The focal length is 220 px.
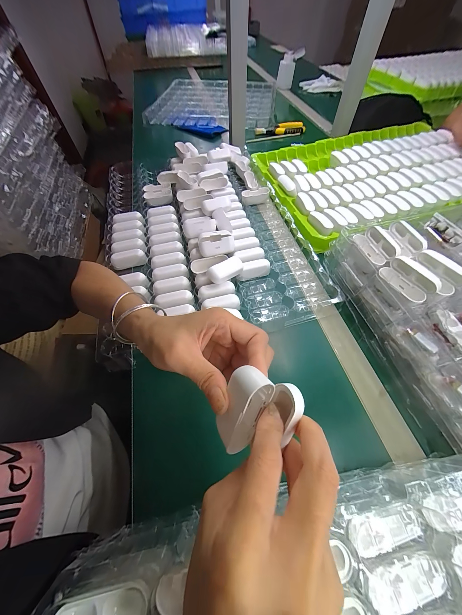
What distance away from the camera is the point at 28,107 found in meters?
0.756

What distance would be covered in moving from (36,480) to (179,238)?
1.293 ft

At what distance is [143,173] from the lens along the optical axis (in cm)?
60.6

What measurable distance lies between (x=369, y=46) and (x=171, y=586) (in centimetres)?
94.8

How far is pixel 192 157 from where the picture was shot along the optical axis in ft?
1.922

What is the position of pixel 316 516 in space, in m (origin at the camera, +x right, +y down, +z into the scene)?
(0.038, 0.094, 0.099)

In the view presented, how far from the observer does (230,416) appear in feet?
0.509

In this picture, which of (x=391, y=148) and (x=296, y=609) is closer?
(x=296, y=609)

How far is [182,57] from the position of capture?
49.92 inches

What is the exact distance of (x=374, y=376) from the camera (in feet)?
1.016

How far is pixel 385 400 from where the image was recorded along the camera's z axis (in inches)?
11.46

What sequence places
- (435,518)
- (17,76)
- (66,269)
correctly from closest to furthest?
(435,518), (66,269), (17,76)

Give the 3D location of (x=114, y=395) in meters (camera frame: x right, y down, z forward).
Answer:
(-0.277, 0.210, 0.525)

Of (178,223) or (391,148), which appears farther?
(391,148)

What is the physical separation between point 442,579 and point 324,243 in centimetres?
42.9

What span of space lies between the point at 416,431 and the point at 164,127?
1078 millimetres

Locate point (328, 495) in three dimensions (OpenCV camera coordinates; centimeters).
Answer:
(4.6, 8.9, 10.5)

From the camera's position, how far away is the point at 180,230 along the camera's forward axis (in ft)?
1.511

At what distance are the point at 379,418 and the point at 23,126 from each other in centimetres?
119.6

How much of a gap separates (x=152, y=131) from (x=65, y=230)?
0.505 m

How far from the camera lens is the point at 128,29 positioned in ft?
4.761

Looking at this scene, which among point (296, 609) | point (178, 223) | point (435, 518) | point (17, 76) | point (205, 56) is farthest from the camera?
point (205, 56)

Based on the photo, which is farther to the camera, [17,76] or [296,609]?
[17,76]
